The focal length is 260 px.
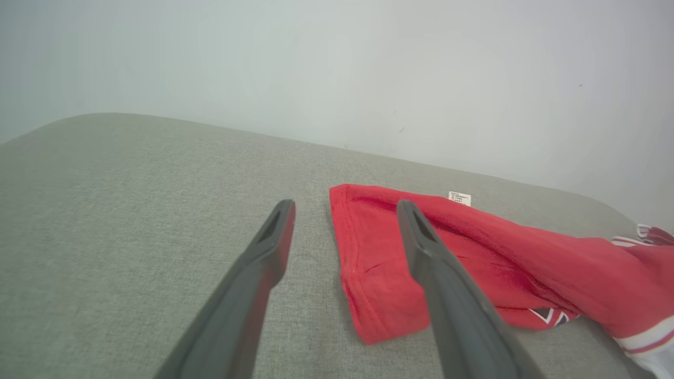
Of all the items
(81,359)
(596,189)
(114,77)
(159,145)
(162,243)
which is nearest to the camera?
(81,359)

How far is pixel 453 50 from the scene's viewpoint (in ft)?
1.639

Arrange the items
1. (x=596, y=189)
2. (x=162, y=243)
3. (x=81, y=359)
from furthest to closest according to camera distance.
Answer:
(x=596, y=189)
(x=162, y=243)
(x=81, y=359)

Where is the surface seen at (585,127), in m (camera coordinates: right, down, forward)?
(0.639, -0.185, 0.612)

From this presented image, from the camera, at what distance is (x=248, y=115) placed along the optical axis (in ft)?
1.773

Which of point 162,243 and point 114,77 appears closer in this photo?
point 162,243

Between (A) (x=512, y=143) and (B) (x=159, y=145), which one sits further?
(A) (x=512, y=143)

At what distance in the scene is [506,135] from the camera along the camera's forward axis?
61.0cm

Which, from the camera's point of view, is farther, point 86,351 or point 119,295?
point 119,295

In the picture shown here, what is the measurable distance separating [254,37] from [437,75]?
0.370 m

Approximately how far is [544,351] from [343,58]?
0.522 metres

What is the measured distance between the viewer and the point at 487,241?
0.228 metres

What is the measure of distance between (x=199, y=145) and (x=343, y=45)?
33.5 cm

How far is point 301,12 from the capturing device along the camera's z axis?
44.7 cm

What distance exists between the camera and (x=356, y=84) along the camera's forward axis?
1.713 ft

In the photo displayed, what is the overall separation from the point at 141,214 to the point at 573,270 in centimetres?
36.3

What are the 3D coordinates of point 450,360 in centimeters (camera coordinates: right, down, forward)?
(2.9, 4.1, 6.3)

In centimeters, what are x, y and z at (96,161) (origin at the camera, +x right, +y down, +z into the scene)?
(-24.7, -3.9, 25.5)

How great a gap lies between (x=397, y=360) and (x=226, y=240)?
0.156 m

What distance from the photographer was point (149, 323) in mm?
151

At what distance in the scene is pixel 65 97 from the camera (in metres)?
0.489

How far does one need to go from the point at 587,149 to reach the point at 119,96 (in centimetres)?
112.9

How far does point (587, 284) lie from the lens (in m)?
0.201
